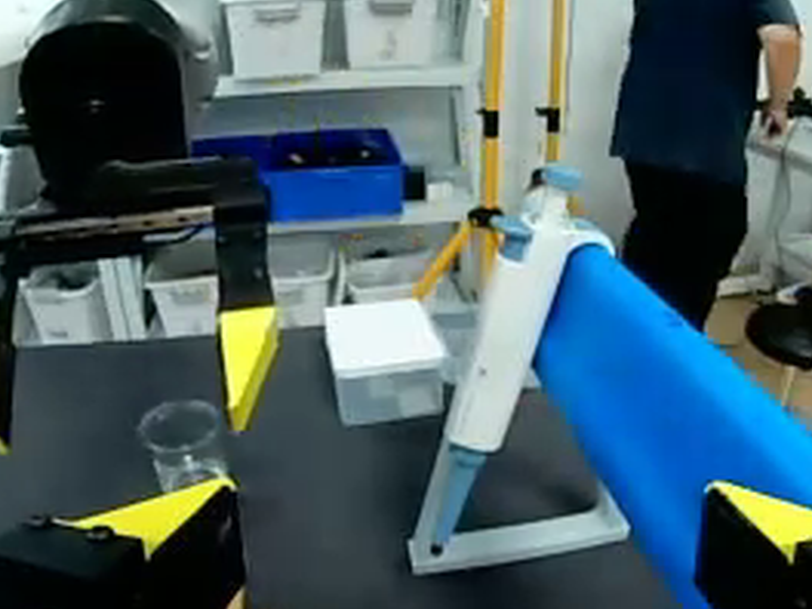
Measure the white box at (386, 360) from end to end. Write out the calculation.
Actual size ≈ 10.5 cm
Edges: (333, 369), (445, 351)
Size in the image = √((445 - 333)² + (369 - 351)²) = 113 px
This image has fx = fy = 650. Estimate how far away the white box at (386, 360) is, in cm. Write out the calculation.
Depth = focal length × actual size / size in the image = 650 × 10.5 / 113 = 60.4 cm
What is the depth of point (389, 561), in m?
0.440
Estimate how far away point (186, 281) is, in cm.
191.9
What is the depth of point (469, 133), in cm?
233.9
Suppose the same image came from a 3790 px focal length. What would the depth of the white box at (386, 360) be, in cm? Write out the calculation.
Depth = focal length × actual size / size in the image = 3790 × 10.5 / 113 = 352.2 cm
